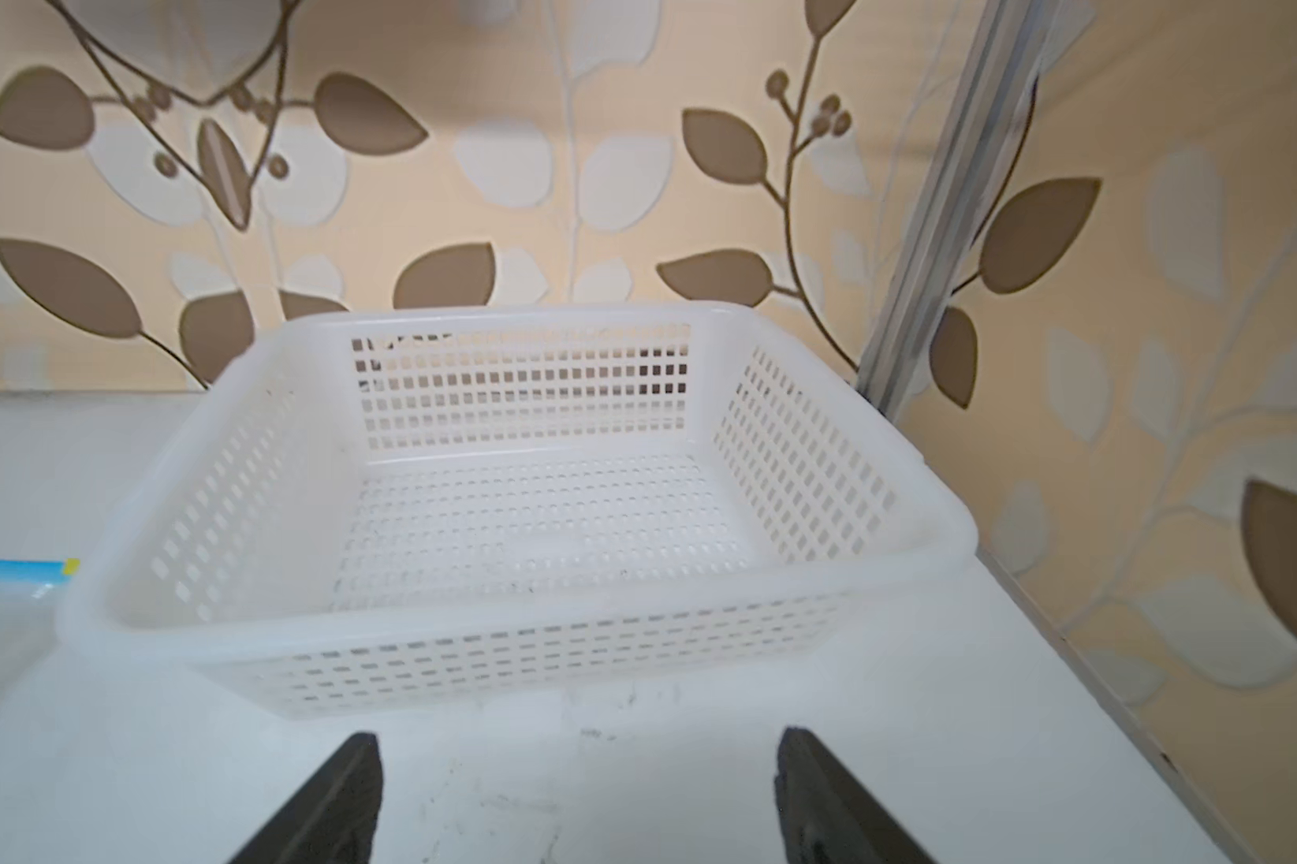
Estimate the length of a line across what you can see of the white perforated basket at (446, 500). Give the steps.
Actual size: about 35.5 cm
Edges: (100, 542), (903, 439)
Apparent size = sqrt((903 - 100)^2 + (542 - 439)^2) = 810 px
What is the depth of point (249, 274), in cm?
47.7
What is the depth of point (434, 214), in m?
0.46
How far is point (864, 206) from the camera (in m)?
0.47
